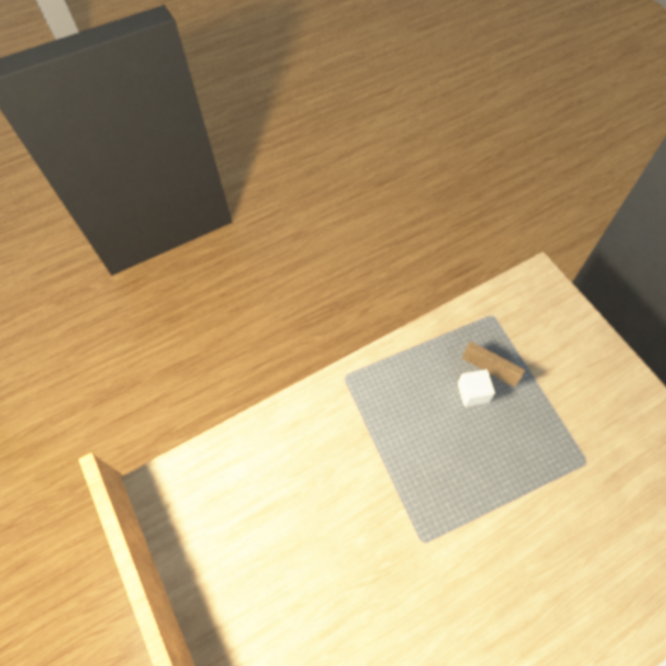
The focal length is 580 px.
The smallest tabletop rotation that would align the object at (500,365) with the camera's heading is 54 degrees.
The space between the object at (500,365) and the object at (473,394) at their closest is 2 centimeters.
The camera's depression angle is 63 degrees.
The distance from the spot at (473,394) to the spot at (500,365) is 8 centimeters.
